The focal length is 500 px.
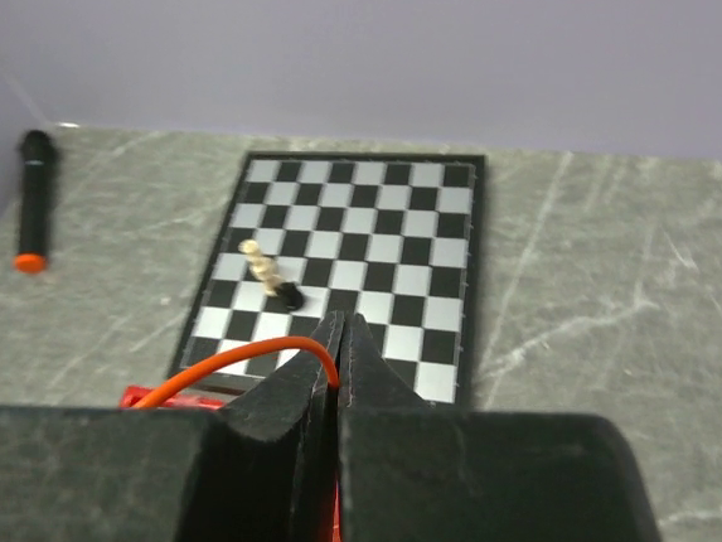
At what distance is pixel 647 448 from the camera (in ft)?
1.424

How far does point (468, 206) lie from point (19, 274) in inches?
23.46

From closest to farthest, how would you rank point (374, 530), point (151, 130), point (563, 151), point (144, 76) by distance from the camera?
point (374, 530) < point (563, 151) < point (144, 76) < point (151, 130)

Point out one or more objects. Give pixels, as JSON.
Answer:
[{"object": "red-orange cord", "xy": [250, 349]}]

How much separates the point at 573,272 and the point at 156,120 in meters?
0.624

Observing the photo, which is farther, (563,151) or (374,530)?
(563,151)

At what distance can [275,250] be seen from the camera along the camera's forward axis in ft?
1.908

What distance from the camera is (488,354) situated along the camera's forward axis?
498 millimetres

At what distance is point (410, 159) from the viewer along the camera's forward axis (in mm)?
612

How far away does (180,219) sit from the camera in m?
0.659

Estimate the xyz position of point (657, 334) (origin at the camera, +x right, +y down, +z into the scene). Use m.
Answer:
(0.288, 0.062, 0.478)

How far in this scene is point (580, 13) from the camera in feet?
1.486

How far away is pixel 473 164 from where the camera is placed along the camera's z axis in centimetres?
59.2

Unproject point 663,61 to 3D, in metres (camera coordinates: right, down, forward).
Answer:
(0.295, -0.205, 0.475)

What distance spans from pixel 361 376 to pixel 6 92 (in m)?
0.907

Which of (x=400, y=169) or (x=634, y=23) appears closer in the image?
(x=634, y=23)

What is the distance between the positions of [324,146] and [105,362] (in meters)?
0.384

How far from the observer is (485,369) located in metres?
0.492
